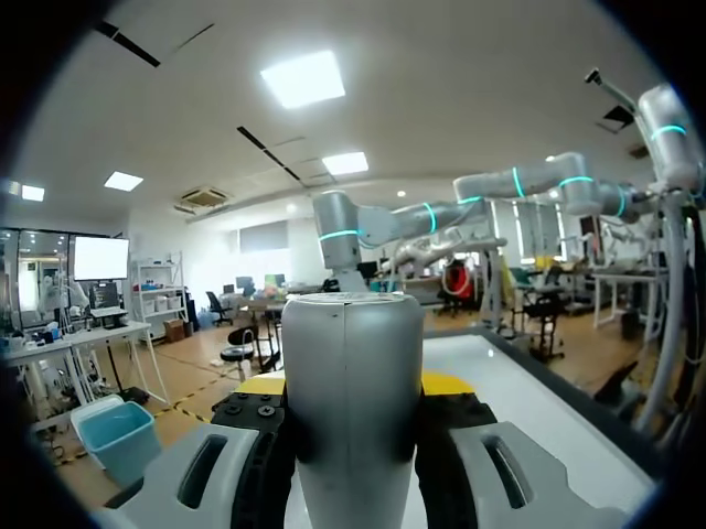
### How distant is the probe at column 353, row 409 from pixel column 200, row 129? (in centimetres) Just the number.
276.2

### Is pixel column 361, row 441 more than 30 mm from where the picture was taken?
Yes

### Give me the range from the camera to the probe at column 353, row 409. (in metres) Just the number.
0.067

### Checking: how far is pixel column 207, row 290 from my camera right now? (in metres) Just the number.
4.558

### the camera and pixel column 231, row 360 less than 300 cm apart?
Yes

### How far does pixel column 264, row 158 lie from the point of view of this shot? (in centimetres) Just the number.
268.0

